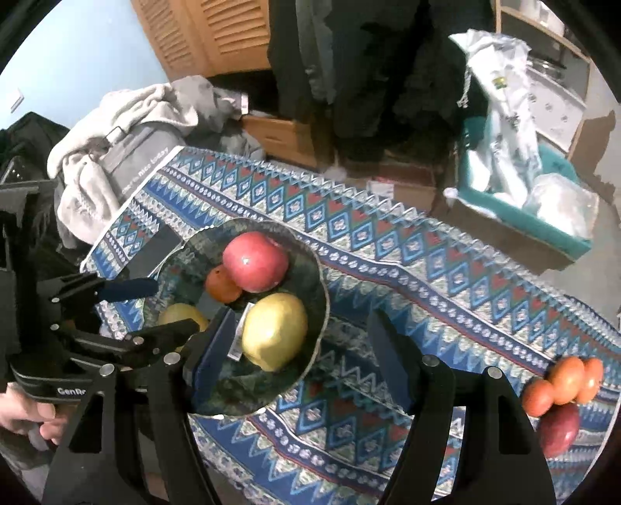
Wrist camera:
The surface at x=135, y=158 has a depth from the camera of 450 mm.
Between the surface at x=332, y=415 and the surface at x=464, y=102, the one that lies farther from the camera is the surface at x=464, y=102.
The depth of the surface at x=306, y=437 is 178 mm.
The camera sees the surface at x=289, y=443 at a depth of 176 mm.
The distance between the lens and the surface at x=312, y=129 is 706 mm.
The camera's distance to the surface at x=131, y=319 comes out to 304 mm.
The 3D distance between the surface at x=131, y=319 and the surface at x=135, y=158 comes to 386 mm.
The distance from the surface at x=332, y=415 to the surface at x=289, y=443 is 51 mm.
